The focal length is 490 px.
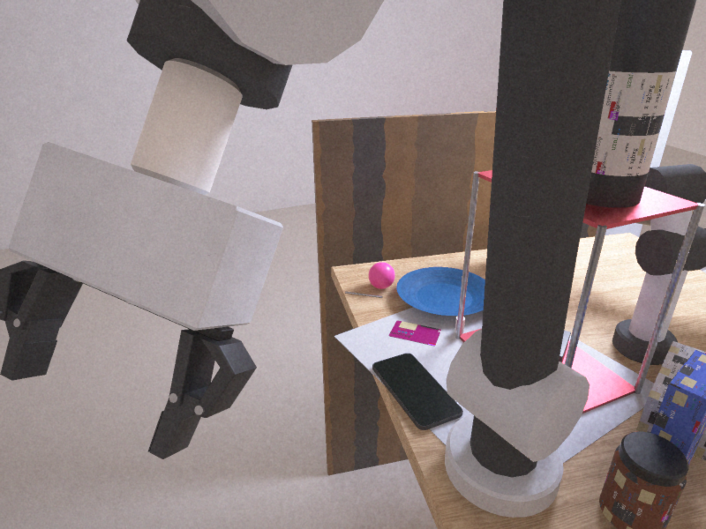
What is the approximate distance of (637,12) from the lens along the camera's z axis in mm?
508

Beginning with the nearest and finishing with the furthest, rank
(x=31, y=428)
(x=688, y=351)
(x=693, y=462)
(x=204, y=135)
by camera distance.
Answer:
(x=204, y=135) < (x=693, y=462) < (x=688, y=351) < (x=31, y=428)

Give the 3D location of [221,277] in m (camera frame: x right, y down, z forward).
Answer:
(-0.062, 0.006, 0.227)

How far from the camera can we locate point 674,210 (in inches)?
23.16

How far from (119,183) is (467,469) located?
20.00 inches

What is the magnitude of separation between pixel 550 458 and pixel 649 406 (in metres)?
0.176

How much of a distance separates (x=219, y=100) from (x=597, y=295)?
3.140 feet

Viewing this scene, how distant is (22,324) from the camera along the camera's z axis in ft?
0.867

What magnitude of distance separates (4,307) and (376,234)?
1016 millimetres

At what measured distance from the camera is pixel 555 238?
41.6 cm

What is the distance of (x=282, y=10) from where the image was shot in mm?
226

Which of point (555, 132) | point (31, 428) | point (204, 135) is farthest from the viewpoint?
point (31, 428)

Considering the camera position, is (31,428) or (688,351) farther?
(31,428)

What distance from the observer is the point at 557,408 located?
1.647 ft

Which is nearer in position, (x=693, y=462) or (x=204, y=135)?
(x=204, y=135)

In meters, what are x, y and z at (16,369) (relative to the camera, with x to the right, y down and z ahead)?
(-0.185, 0.058, 0.267)

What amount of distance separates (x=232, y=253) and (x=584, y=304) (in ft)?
1.622

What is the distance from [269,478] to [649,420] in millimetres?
1259

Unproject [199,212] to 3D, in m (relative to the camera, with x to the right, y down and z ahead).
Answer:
(-0.072, -0.024, 0.226)

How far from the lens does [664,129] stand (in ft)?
5.476

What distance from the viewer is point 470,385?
1.784ft

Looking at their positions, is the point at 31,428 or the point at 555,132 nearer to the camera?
the point at 555,132

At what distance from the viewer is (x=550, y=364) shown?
0.493 m
